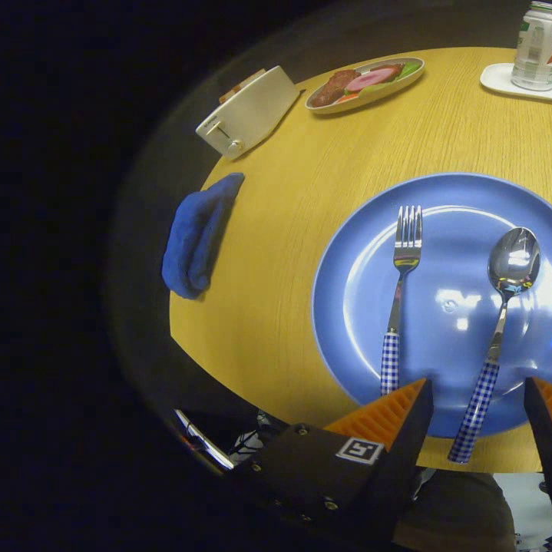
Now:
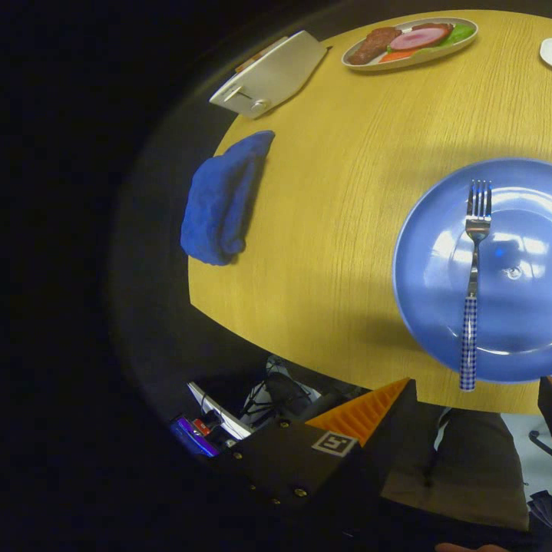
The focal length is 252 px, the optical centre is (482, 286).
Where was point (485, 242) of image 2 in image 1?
[415, 271]
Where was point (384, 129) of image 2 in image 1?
[329, 168]
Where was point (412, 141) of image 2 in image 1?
[351, 177]
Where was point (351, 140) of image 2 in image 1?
[302, 182]
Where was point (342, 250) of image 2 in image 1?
[283, 288]
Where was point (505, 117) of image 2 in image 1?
[440, 144]
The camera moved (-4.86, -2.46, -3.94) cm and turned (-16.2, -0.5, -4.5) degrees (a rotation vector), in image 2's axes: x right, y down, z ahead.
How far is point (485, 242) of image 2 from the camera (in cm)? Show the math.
Same point in image 1: (415, 271)
Lens distortion: too large to triangulate
Depth: about 21.3 cm
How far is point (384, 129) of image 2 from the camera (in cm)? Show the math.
Same point in image 1: (329, 168)
Lens distortion: too large to triangulate
Depth: about 20.0 cm
